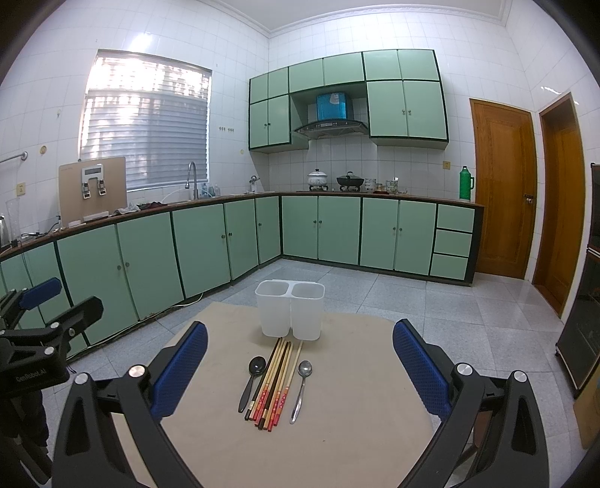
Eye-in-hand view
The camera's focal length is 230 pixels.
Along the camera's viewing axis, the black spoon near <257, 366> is 41 centimetres out.
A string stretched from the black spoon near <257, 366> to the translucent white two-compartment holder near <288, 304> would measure 15 centimetres.
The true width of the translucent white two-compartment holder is 14 centimetres.
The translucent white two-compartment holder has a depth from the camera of 49 centimetres.
